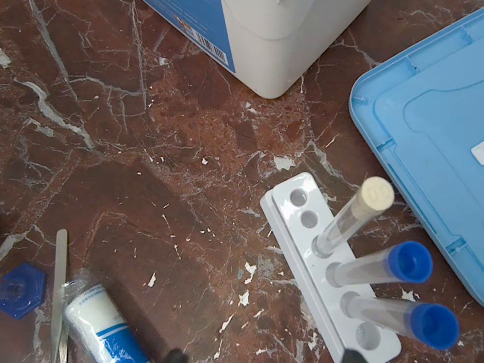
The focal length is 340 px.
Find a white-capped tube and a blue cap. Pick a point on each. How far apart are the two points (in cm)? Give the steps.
White-capped tube: at (93, 316), depth ≈ 26.4 cm
Blue cap: at (434, 323), depth ≈ 13.7 cm
Difference in the image plane ≈ 20.5 cm
Depth difference = 26.4 - 13.7 = 12.7 cm
Total distance = √(difference in the image plane² + depth difference²) = √(20.5² + 12.7²) = 24.1 cm
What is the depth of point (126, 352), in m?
0.258
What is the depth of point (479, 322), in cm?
28.8
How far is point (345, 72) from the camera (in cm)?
36.8
